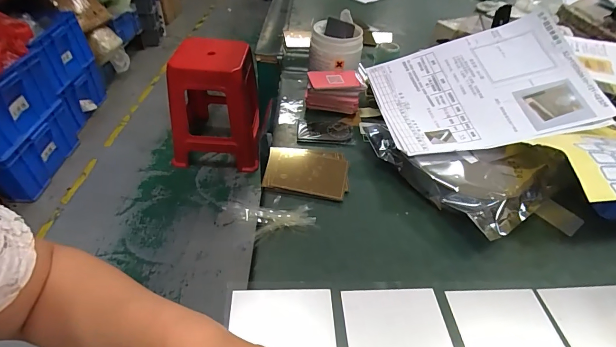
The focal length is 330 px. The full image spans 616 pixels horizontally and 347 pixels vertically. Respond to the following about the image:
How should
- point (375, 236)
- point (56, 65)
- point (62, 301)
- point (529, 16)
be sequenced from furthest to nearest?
point (56, 65)
point (529, 16)
point (375, 236)
point (62, 301)

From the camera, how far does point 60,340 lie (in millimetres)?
288

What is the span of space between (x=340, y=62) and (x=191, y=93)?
1.304 meters

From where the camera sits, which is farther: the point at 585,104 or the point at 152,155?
the point at 152,155

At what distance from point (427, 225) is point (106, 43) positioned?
2005 millimetres

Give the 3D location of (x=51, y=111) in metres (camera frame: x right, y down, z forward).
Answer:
(-1.071, -0.257, 1.386)

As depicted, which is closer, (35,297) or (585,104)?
(35,297)

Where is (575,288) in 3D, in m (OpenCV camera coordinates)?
(0.294, 0.126, 0.364)

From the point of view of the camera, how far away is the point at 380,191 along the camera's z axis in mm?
446

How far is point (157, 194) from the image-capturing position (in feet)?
4.535

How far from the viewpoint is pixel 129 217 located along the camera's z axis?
1298 millimetres

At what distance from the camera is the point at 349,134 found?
522 mm

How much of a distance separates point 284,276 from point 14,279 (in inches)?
8.66

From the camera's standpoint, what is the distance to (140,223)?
1285 millimetres

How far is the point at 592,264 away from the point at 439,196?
0.616 ft

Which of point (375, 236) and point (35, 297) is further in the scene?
point (375, 236)

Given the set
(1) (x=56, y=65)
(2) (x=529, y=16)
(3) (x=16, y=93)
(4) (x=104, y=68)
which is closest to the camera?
(2) (x=529, y=16)

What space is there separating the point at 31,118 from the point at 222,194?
77.5 cm

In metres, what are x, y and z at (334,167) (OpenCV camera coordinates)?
(0.038, -0.009, 0.468)

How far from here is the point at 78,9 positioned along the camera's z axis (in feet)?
5.549

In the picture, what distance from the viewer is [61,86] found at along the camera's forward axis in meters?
1.449

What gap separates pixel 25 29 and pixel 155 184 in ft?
2.394

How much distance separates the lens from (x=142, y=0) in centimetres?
214.3
